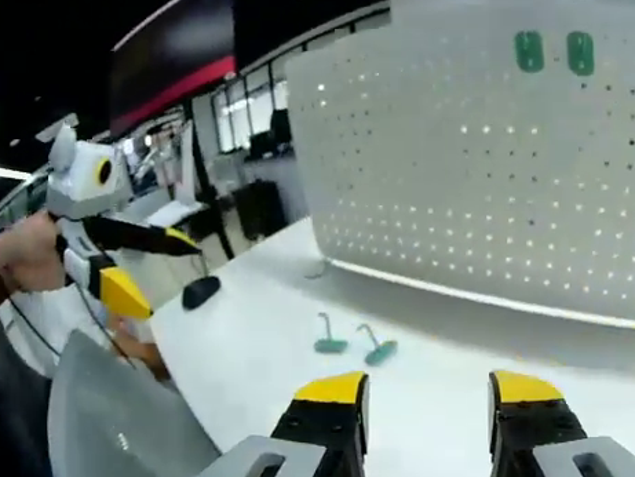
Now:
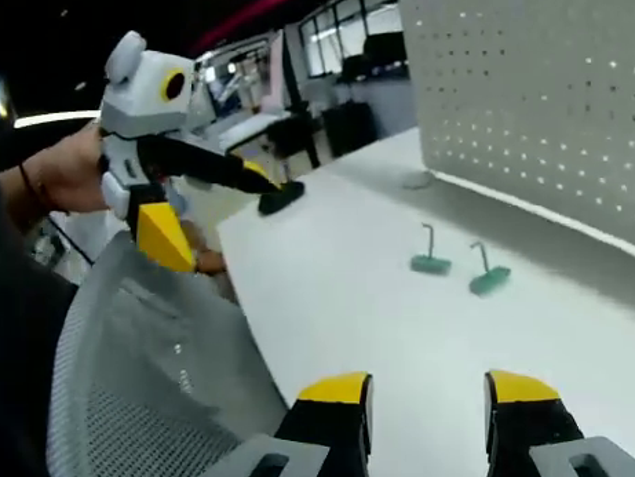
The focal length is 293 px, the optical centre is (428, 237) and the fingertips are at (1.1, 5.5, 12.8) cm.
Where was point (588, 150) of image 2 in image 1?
[472, 213]
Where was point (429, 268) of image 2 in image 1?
[329, 349]
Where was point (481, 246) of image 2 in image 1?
[367, 327]
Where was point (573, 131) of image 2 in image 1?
[455, 197]
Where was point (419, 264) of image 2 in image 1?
[321, 346]
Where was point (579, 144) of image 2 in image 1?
[462, 208]
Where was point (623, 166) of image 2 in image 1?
[506, 221]
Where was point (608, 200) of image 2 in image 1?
[496, 254]
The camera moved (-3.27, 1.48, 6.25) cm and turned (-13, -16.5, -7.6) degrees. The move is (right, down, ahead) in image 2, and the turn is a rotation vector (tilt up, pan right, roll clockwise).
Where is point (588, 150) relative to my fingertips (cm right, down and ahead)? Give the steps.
Match in image 1: (472, 213)
Lens distortion: too large to triangulate
Depth by eye ≈ 27.4 cm
Right of the camera ≈ 17.5 cm
Down from the camera ≈ -9.4 cm
From the fingertips = (right, down, depth) - fingertips = (17.5, -9.4, 27.4) - (1.1, 5.5, 12.8) = (16.4, -14.9, 14.6) cm
Would closing now pinch that exact spot? no
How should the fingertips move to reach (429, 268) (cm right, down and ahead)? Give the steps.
Match in image 1: (329, 349)
Lens distortion: too large to triangulate
Depth by eye ≈ 30.8 cm
Right of the camera = (x - centre x) × depth / focal length = (429 - 428) × 30.8 / 293 = 0.1 cm
Down from the camera = (y - centre y) × depth / focal length = (268 - 237) × 30.8 / 293 = 3.3 cm
From the fingertips = (right, down, depth) - fingertips = (0.1, 3.3, 30.8) - (1.1, 5.5, 12.8) = (-1.0, -2.2, 18.0) cm
Would closing now pinch that exact spot? no
